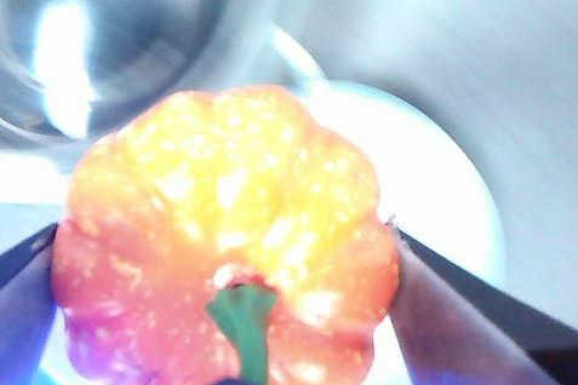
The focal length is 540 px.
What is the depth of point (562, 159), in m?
0.37
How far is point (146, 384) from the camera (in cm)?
11.6
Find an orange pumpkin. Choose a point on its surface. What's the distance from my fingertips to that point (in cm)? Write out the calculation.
Where the fingertips would meet: pixel (222, 238), depth ~ 13.4 cm
Orange pumpkin: pixel (217, 189), depth ~ 11.2 cm
Ahead = object depth - fingertip depth = 11.2 - 13.4 = -2.2 cm
Right of the fingertips ~ -0.1 cm
Down from the fingertips ~ -1.4 cm
Distance = sqrt(ahead**2 + right**2 + down**2) = sqrt((-2.2)**2 + (-0.1)**2 + (-1.4)**2) = 2.6 cm
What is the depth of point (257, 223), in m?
0.11
